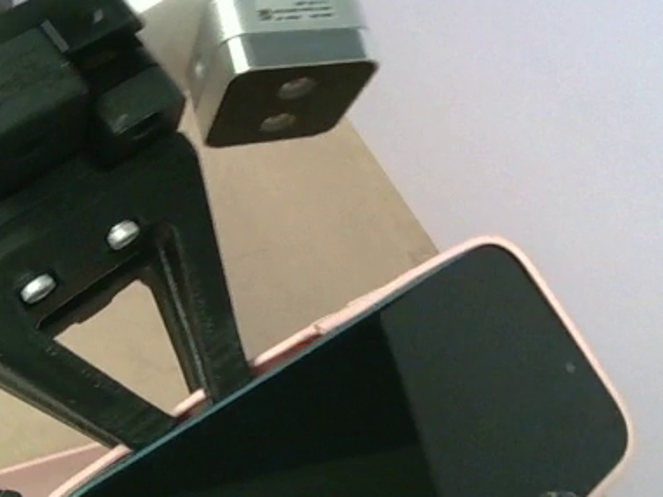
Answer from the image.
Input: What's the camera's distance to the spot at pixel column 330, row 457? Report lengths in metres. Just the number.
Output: 0.149
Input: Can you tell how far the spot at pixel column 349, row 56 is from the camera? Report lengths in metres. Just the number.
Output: 0.171
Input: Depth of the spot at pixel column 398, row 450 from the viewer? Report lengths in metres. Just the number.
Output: 0.157
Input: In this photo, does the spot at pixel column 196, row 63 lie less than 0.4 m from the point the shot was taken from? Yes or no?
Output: Yes
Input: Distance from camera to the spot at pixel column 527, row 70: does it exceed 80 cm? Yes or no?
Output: No
